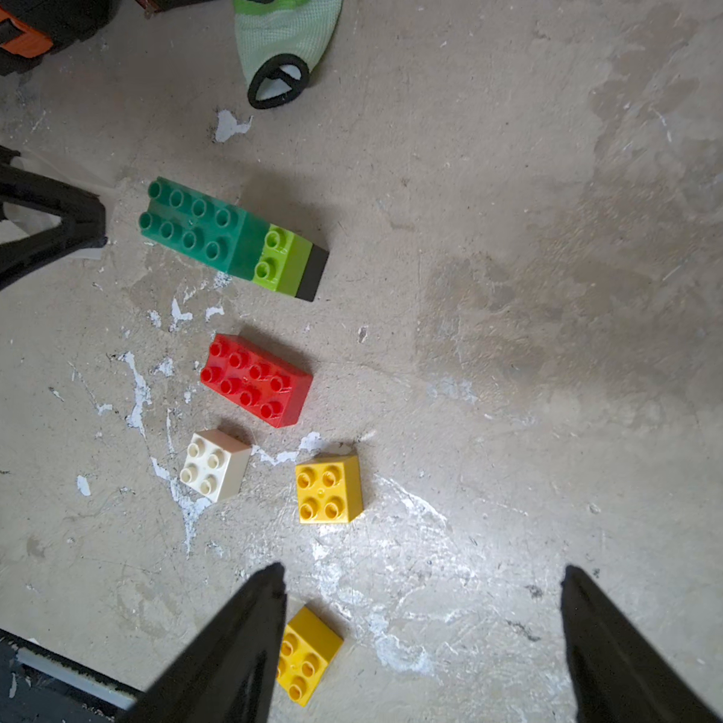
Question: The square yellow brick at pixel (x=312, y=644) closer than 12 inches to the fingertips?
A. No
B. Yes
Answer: B

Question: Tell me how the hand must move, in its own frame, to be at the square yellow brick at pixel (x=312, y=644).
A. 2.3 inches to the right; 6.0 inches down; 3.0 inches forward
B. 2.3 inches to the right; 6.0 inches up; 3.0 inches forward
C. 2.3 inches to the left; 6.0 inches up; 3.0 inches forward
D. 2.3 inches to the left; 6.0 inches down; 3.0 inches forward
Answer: D

